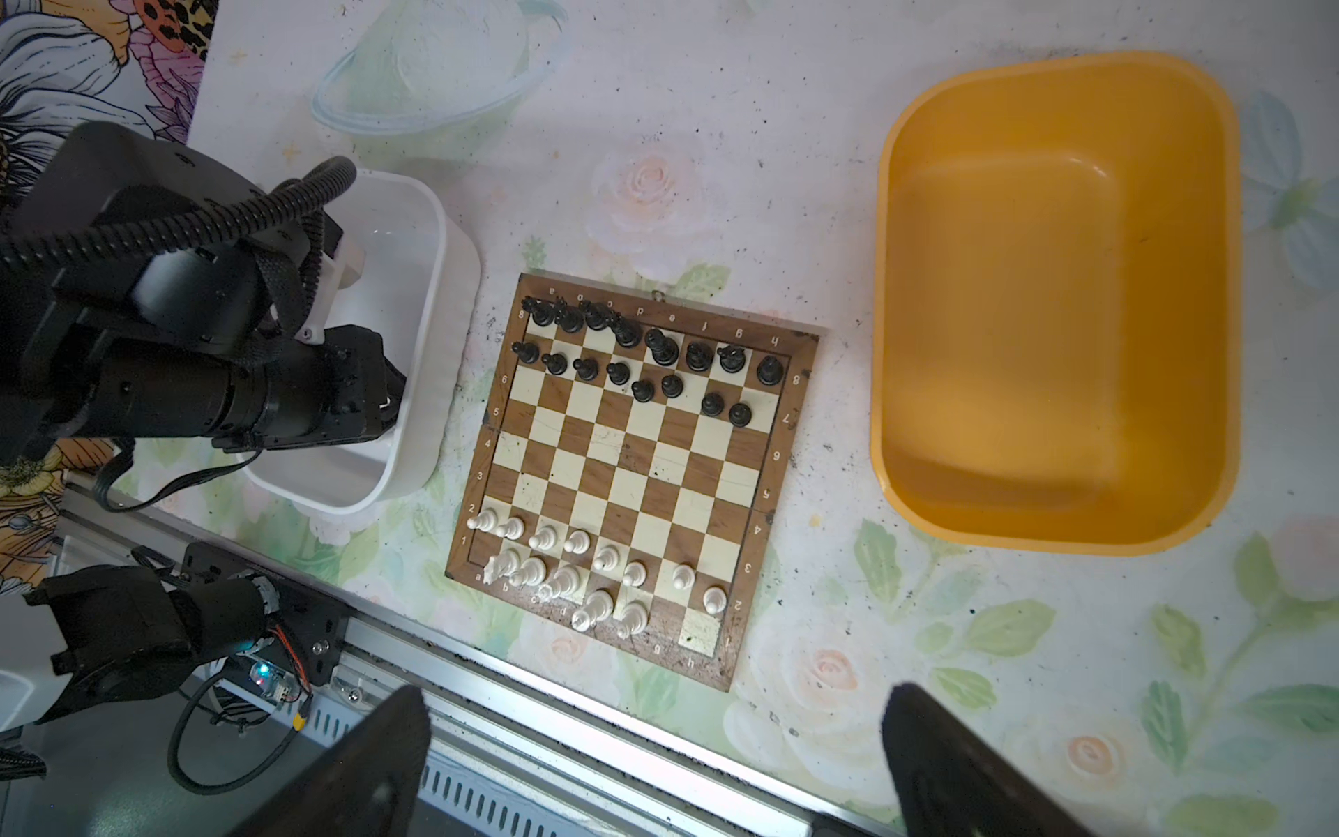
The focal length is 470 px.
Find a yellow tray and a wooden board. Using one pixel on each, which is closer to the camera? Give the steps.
Yellow tray: at (1057, 335), depth ≈ 29.9 cm
Wooden board: at (648, 475), depth ≈ 34.5 cm
Depths: 29.9 < 34.5
Closer to the camera: yellow tray
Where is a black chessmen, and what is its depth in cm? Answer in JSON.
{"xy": [732, 353], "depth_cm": 31.2}
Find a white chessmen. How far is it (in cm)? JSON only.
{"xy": [597, 608], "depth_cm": 33.7}
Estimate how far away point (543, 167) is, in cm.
39.9
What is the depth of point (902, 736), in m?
0.086
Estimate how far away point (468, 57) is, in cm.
42.6
